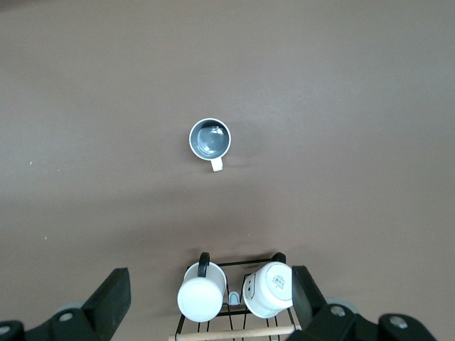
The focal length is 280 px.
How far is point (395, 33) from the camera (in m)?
0.595
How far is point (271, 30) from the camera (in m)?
0.600
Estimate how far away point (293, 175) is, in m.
0.639
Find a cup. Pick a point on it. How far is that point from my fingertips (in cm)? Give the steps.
Where the fingertips would meet: at (211, 271), depth ≈ 16.4 cm
Cup: at (201, 293), depth ≈ 51.3 cm
Ahead = object depth − fingertip depth = 51.3 − 16.4 = 34.9 cm
Right of the fingertips ≈ -4.1 cm
Down from the fingertips ≈ 16.8 cm
Distance = √(ahead² + right² + down²) = √(34.9² + (-4.1)² + 16.8²) = 38.9 cm
